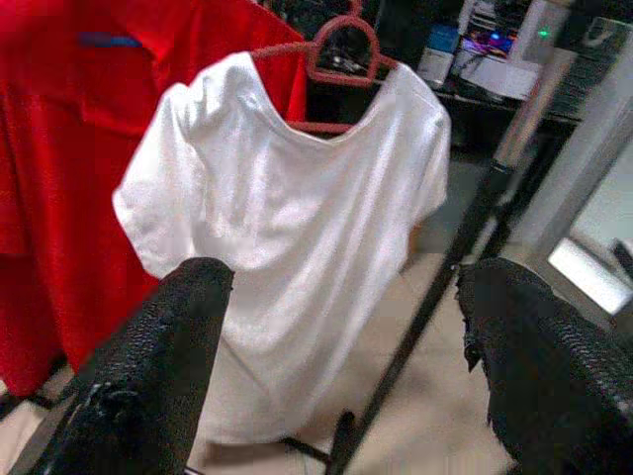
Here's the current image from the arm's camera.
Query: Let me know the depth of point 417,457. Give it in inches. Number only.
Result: 36.7
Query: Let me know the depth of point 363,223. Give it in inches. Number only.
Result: 21.1
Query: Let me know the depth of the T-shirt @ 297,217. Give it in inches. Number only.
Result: 18.9
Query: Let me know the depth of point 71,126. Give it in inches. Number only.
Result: 17.1
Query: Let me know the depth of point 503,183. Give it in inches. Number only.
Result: 16.0
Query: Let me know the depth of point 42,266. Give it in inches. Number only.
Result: 20.7
